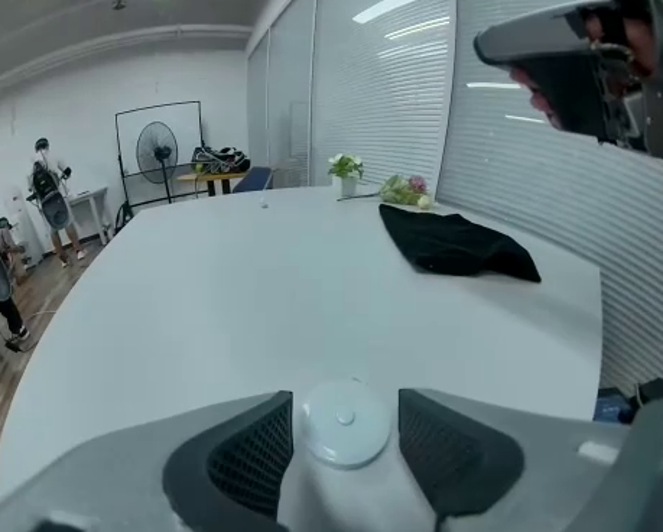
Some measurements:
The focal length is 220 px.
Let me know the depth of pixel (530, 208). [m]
0.521 metres
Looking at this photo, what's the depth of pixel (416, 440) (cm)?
6.7 centimetres
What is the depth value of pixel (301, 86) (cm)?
149.7 centimetres
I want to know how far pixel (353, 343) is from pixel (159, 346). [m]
0.170 metres
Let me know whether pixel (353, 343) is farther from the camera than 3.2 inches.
Yes
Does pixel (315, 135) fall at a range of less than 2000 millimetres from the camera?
Yes
